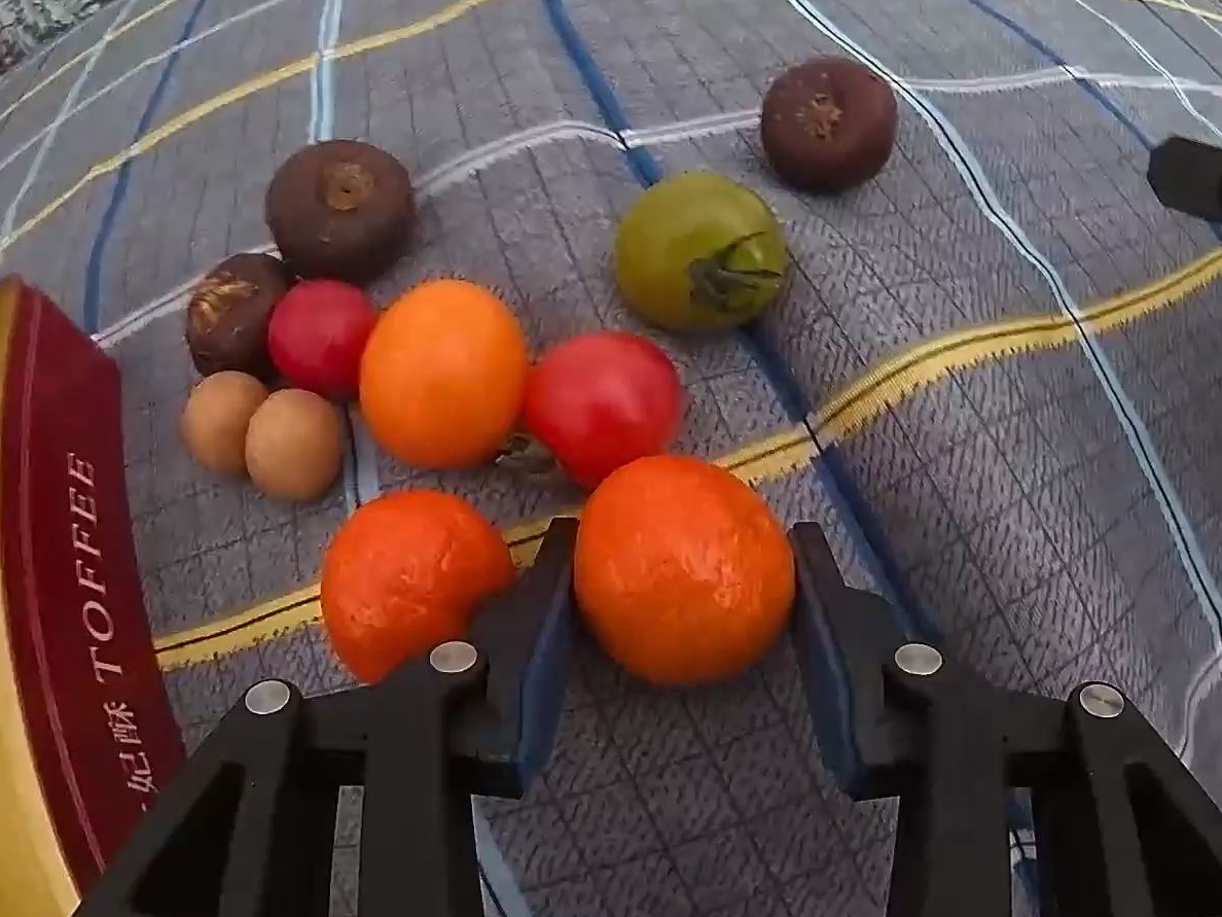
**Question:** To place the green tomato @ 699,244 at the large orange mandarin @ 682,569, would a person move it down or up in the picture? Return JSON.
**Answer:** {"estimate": "down"}

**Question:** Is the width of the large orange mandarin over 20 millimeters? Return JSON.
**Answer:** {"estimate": true}

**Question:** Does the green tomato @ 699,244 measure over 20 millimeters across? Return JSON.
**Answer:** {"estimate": true}

